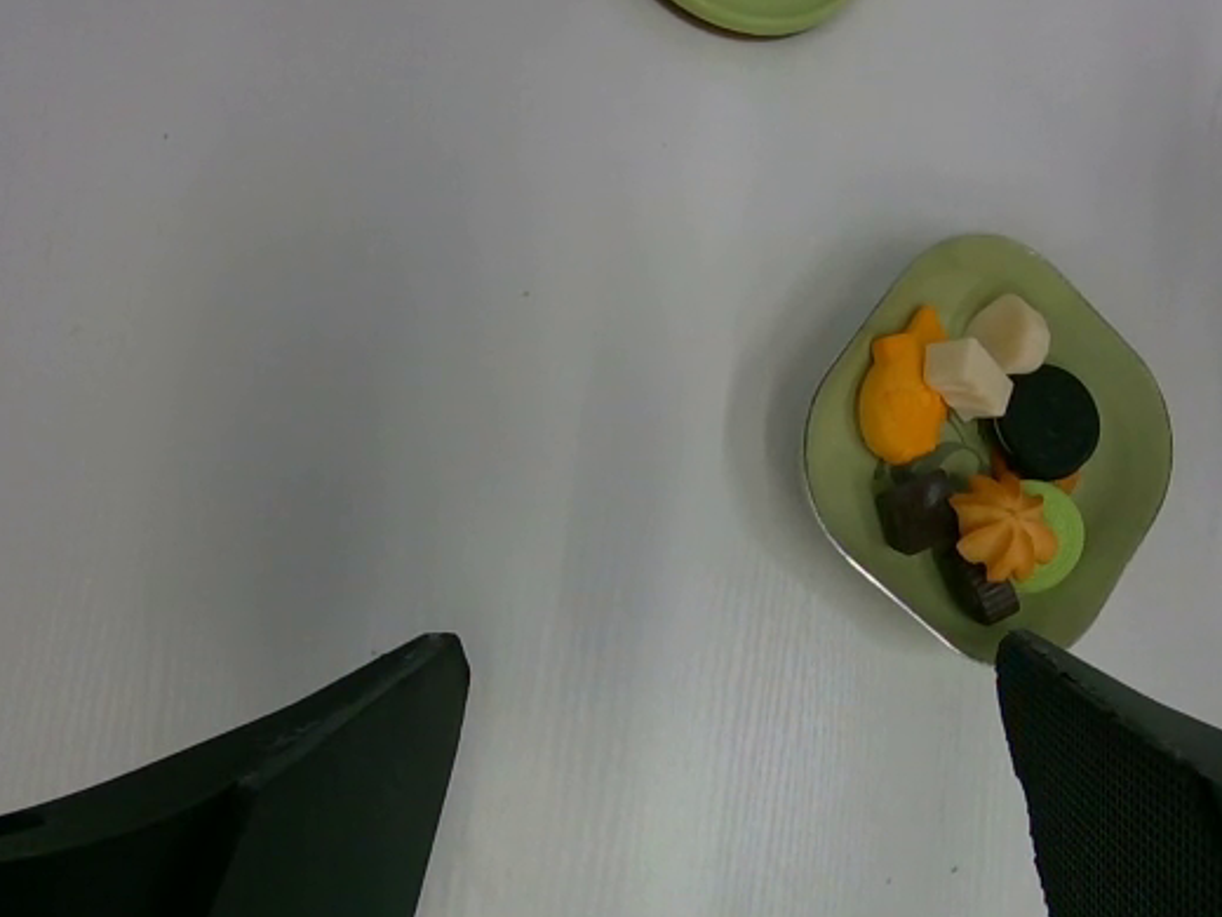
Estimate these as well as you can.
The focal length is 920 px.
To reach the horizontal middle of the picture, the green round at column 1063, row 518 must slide left.
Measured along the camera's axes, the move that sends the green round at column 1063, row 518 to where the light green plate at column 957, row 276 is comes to 4.5 cm left, 9.1 cm up and 1.2 cm back.
